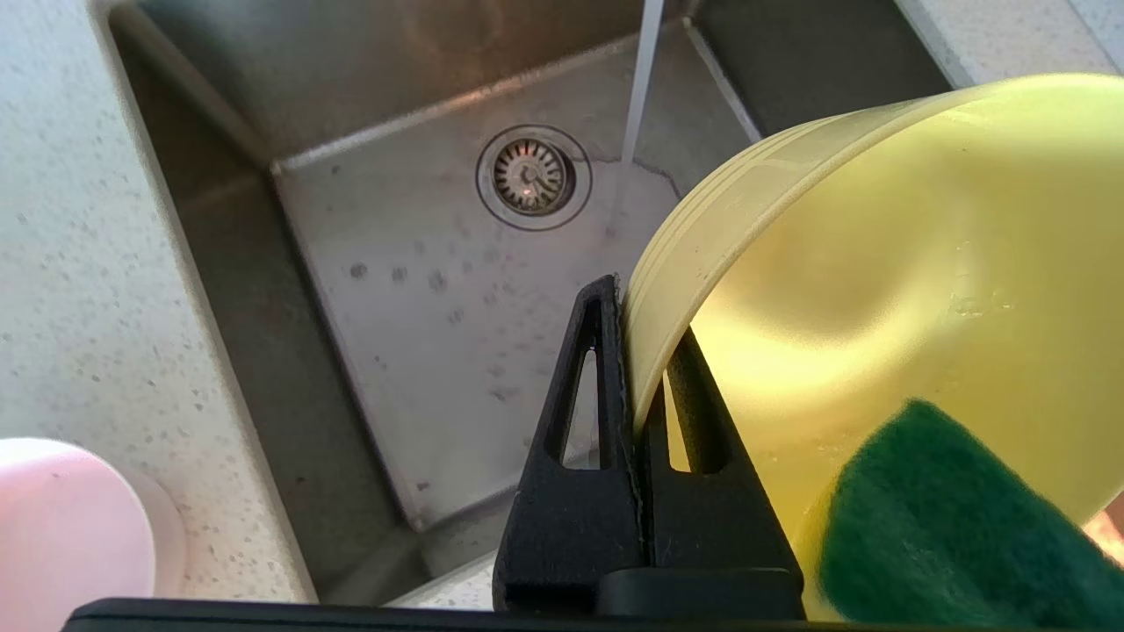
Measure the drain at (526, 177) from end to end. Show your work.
Actual size ≈ 11.5 cm
Edge pixels: (477, 177), (591, 177)
Size in pixels = 591 − 477 = 114 px
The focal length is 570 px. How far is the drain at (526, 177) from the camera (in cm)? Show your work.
Distance from the camera = focal length × actual size / size in pixels = 570 × 11.5 / 114 = 57.5 cm
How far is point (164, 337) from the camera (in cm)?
30.0
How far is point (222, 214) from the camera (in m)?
0.398
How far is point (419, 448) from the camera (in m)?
0.508
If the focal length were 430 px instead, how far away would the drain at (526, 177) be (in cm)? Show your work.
Distance from the camera = focal length × actual size / size in pixels = 430 × 11.5 / 114 = 43.4 cm
